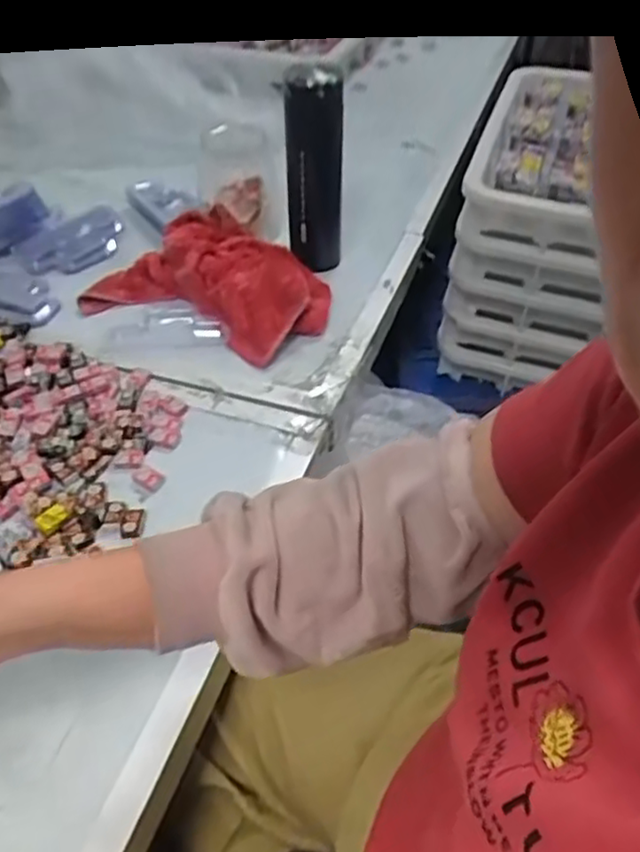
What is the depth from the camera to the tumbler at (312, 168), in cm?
78.7
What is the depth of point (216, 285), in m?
0.737
